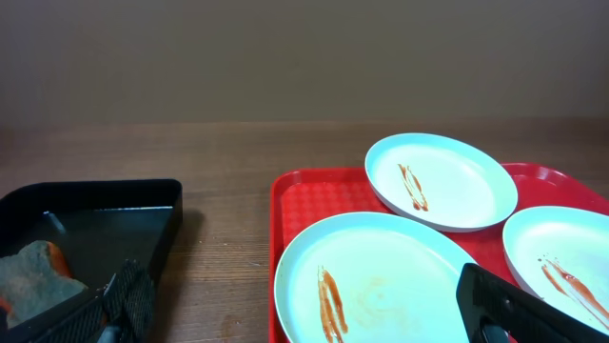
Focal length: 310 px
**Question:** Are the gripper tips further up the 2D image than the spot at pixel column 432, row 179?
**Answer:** no

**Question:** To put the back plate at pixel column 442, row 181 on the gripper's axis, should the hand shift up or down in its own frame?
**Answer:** down

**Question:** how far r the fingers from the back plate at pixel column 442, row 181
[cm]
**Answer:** 36.5

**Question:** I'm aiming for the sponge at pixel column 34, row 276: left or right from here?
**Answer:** left

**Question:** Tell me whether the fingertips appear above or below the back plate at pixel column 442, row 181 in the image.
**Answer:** below

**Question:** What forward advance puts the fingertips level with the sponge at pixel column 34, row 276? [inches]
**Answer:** 4.5

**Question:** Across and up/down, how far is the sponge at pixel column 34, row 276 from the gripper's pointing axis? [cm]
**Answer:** left: 21.9 and down: 11.3

